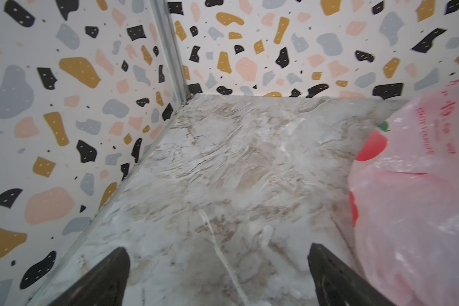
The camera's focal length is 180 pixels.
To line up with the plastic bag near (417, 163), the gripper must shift right.
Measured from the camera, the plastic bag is 19 cm away.
